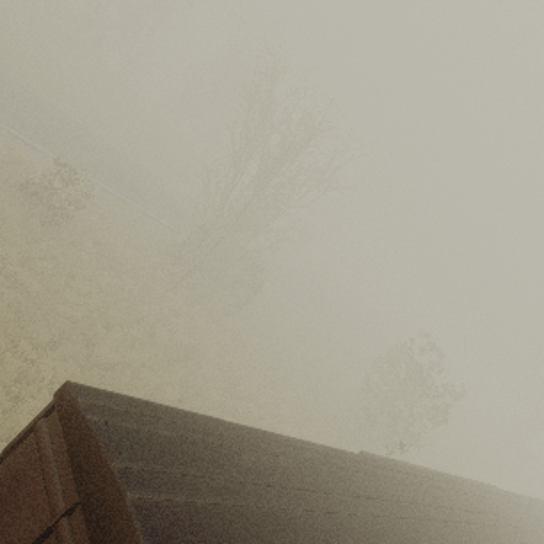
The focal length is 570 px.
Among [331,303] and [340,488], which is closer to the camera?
[340,488]

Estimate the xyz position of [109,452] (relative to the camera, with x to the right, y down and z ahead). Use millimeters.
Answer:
(-1178, 1336, 4825)

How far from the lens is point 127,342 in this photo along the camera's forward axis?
18.6 meters

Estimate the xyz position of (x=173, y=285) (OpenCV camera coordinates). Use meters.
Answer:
(-3.79, 0.38, 24.48)

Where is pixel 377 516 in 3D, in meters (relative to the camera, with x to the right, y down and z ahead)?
(1.37, 2.98, 7.32)

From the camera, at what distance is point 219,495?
5325mm

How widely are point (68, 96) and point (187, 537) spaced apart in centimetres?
3448

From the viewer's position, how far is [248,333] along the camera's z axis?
86.8 feet

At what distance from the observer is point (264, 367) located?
25.8 m

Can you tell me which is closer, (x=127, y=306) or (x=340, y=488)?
(x=340, y=488)

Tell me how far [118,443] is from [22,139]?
893 inches

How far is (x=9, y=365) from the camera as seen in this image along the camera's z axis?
14.0 meters

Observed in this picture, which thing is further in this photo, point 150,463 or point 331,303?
point 331,303

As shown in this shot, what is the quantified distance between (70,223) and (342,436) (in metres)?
14.1

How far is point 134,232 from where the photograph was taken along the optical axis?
26533mm

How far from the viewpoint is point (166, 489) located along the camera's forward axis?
4.88 m

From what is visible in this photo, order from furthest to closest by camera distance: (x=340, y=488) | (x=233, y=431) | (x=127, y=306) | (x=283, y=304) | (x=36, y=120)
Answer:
(x=283, y=304)
(x=36, y=120)
(x=127, y=306)
(x=340, y=488)
(x=233, y=431)

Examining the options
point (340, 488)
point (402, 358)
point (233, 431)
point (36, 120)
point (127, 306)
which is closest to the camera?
point (233, 431)

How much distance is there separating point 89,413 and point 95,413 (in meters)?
0.12

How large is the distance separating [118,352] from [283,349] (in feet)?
41.0
